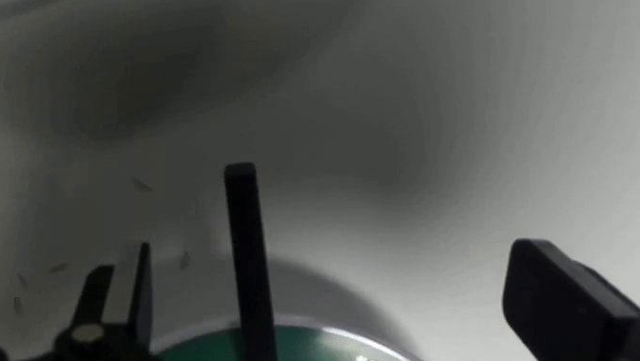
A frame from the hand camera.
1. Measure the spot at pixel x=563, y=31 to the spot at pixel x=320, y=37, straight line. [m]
~0.09m.
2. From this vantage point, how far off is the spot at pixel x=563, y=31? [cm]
~27cm.
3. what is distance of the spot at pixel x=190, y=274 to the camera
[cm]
~25cm.
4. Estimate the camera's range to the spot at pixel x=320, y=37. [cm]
~26cm.
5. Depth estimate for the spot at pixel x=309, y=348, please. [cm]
~21cm.
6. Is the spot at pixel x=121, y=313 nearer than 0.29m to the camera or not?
Yep.
